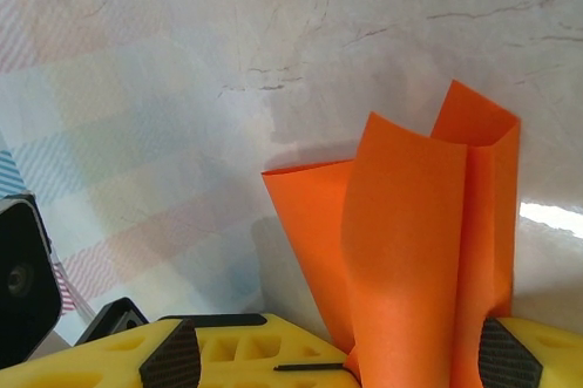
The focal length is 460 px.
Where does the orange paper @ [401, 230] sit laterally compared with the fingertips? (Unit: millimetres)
Right 10 mm.

